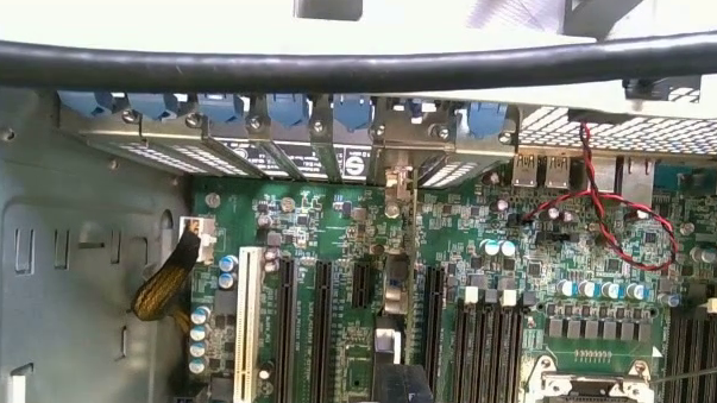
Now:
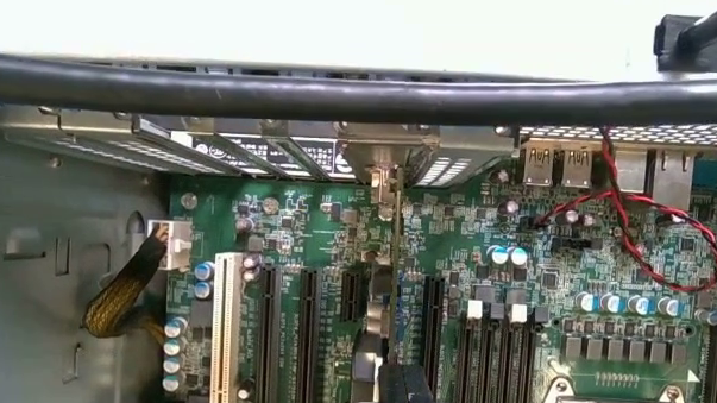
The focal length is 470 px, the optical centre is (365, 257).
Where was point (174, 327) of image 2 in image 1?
[200, 315]
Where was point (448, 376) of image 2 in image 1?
[447, 355]
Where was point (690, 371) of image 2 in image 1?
[654, 347]
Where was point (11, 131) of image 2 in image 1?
[93, 137]
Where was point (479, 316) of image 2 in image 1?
[475, 301]
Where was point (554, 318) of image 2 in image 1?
[539, 302]
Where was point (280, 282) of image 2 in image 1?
[296, 273]
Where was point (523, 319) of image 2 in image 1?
[513, 303]
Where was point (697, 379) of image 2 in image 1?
[660, 354]
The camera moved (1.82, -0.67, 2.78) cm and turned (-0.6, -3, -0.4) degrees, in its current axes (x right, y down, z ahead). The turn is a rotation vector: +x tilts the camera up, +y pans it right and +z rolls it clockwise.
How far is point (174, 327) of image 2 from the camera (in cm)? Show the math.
In image 1: (200, 315)
Lens distortion: small
With the camera's turn undone = (200, 315) rotated by (0.6, 3, 0.4) degrees = (227, 308)
Shift in x = 227 - 174 = 53 px
Pixels from centre = 227 - 365 = -138 px
Depth = (focal length · move right - pixels from centre · move ahead) / shift = (470 · 1.82 - (-138) · 2.78) / 53 = (855.4 - (-383.64)) / 53 = 1239.04 / 53 = 23.4 cm
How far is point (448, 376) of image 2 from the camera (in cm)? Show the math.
In image 1: (447, 355)
Lens distortion: small
With the camera's turn undone = (447, 355) rotated by (0.6, 3, 0.4) degrees = (472, 352)
Shift in x = 472 - 448 = 24 px
Pixels from centre = 472 - 365 = 107 px
Depth = (focal length · move right - pixels from centre · move ahead) / shift = (470 · 1.82 - 107 · 2.78) / 24 = (855.4 - 297.46) / 24 = 557.94 / 24 = 23.2 cm
